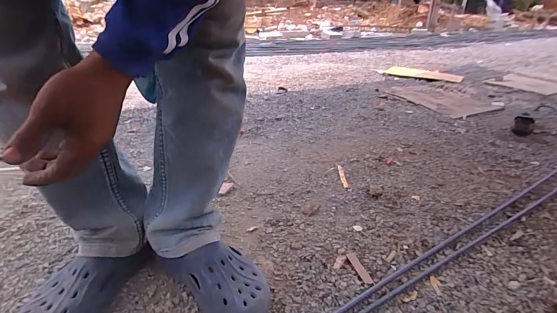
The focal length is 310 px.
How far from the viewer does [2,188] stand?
0.80 m

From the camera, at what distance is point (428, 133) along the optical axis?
1132mm

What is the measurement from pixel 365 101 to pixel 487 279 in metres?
1.06

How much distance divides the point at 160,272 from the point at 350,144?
29.84 inches

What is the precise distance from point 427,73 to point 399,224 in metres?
1.61

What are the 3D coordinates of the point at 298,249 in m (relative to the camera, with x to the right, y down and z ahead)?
(0.040, 0.189, 0.638)

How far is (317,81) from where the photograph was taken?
1.87m

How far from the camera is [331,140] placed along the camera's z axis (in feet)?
3.63

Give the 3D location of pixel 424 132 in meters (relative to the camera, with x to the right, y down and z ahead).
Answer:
(0.543, -0.090, 1.161)

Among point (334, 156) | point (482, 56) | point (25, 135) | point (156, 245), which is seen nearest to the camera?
point (25, 135)

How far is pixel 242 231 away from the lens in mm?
674

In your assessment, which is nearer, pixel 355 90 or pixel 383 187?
pixel 383 187

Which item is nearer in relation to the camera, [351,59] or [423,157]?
[423,157]

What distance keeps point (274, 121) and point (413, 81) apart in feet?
3.50

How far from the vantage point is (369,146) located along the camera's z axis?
3.486ft

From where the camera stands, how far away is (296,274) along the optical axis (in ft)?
1.90

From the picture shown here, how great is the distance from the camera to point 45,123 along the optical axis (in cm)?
29.2

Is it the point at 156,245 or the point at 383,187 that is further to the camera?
the point at 383,187

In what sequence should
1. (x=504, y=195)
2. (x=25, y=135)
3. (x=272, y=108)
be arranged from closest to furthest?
(x=25, y=135) < (x=504, y=195) < (x=272, y=108)

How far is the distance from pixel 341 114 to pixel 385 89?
1.564 ft

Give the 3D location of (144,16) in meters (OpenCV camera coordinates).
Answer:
(-0.136, -0.142, 0.318)

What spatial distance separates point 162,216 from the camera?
1.681 ft

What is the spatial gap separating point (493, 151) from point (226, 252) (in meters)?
0.91
